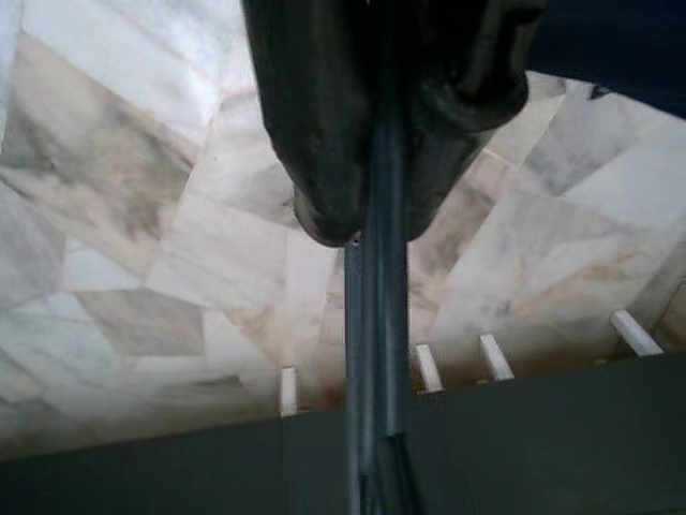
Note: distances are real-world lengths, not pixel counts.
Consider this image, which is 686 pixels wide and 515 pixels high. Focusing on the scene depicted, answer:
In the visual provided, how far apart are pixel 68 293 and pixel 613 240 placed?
135.0 cm

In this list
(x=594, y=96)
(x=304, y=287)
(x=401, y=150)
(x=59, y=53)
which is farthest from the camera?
(x=304, y=287)

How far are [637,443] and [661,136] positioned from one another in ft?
2.130

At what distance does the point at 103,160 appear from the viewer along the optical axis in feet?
2.664

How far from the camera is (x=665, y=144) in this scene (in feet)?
3.071

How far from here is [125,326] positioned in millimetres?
1086

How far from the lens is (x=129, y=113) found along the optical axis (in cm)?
76.4

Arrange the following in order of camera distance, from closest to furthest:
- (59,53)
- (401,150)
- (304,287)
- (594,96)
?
(401,150)
(59,53)
(594,96)
(304,287)

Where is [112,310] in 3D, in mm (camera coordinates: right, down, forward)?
(-571, 117, 1046)

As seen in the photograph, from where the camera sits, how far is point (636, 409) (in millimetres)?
935

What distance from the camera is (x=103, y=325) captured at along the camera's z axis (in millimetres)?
1074

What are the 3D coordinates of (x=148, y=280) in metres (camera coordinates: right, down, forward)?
(-0.460, 0.041, 1.001)

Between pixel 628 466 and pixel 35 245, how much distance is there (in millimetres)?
1301

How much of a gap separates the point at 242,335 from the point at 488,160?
75.1cm

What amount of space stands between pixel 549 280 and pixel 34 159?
48.12 inches

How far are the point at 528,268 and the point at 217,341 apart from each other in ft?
2.799

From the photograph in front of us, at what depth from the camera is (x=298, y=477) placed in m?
0.915

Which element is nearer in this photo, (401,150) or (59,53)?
(401,150)

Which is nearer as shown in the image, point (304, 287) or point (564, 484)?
point (564, 484)

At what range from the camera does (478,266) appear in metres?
1.100

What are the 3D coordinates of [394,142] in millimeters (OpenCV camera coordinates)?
(7, -18, 63)

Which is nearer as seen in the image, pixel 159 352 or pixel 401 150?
pixel 401 150

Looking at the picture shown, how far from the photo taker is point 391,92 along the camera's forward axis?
6.2 cm
